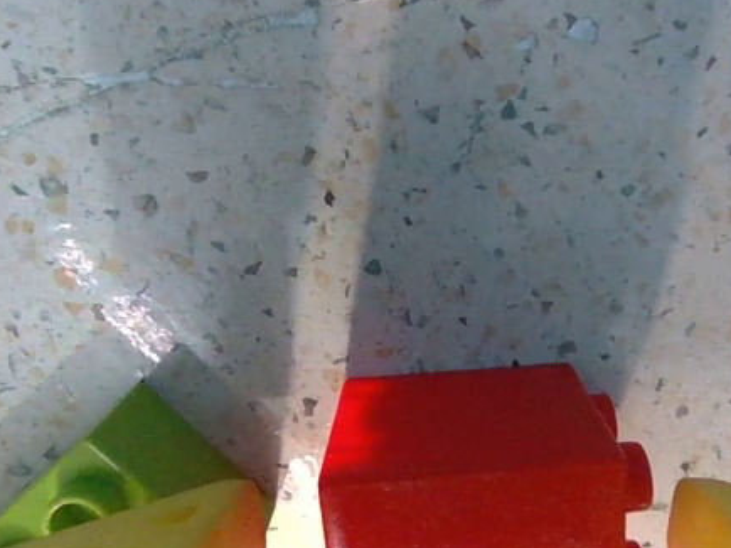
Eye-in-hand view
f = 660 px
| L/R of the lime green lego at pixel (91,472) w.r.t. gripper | left |
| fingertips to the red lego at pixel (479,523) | 1 centimeter |
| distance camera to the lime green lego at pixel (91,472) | 9 centimeters |
